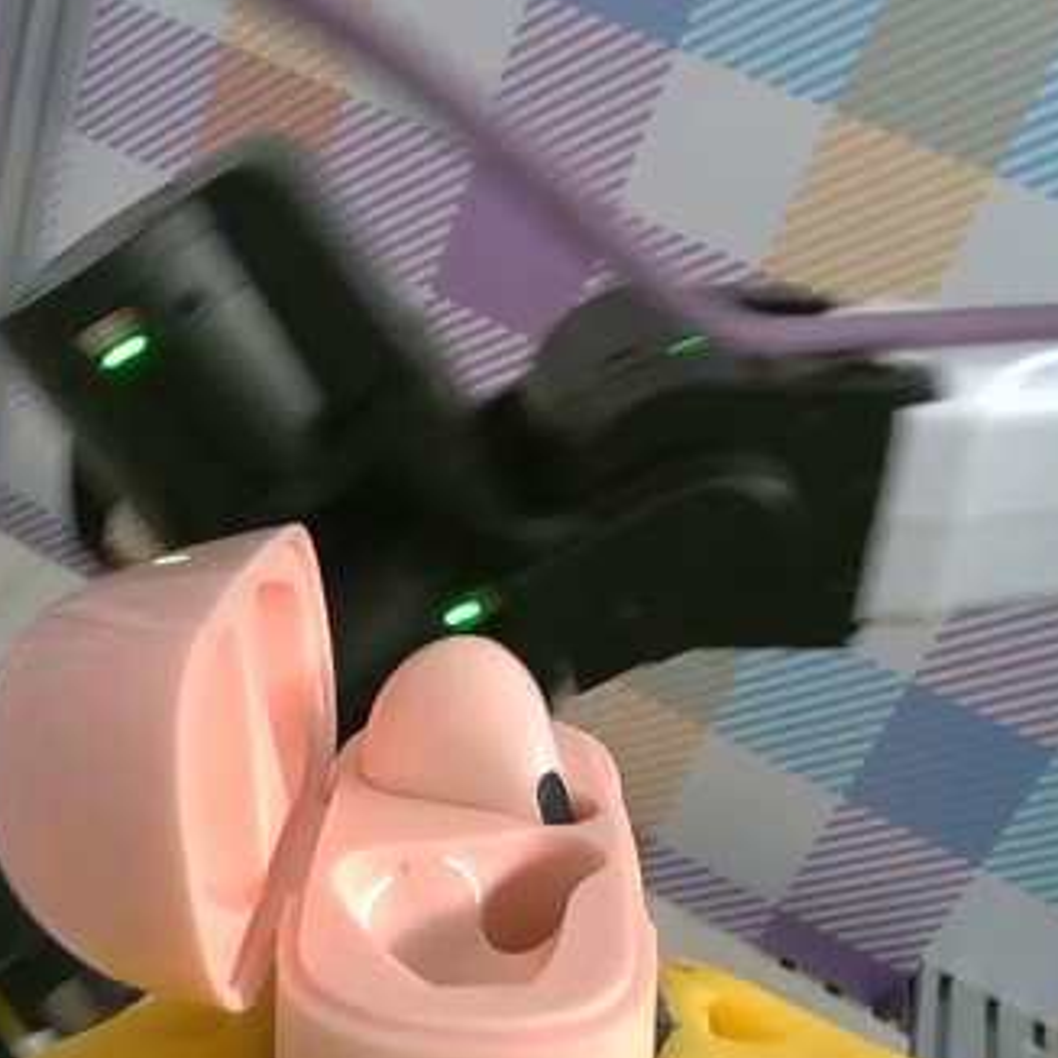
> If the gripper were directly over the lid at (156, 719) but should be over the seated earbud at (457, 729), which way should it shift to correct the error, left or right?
Right
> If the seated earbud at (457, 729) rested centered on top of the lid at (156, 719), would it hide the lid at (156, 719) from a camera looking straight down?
No
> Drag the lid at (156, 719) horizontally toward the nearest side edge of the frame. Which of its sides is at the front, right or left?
Left
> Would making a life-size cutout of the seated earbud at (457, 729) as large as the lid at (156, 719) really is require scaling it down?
No
